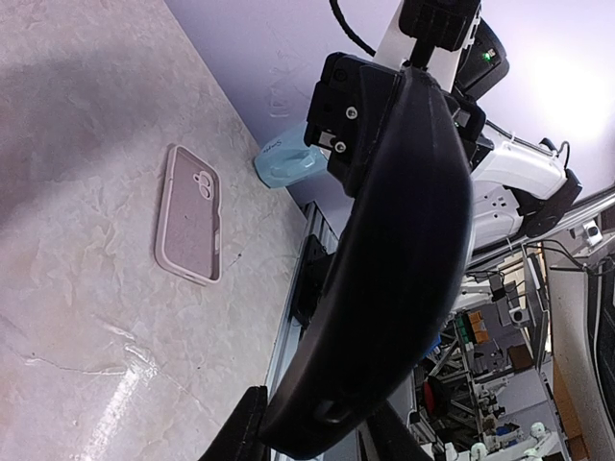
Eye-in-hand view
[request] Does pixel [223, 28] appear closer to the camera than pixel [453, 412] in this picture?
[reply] yep
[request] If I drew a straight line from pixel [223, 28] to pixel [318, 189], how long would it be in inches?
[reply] 14.8 in
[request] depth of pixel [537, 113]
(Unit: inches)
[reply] 21.4 in
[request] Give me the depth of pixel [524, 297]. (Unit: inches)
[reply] 29.0 in
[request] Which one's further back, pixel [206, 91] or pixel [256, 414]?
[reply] pixel [206, 91]
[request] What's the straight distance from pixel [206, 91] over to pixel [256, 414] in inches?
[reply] 19.6 in
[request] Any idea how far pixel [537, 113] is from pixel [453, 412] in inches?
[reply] 127.4 in
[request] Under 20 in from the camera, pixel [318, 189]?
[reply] nope
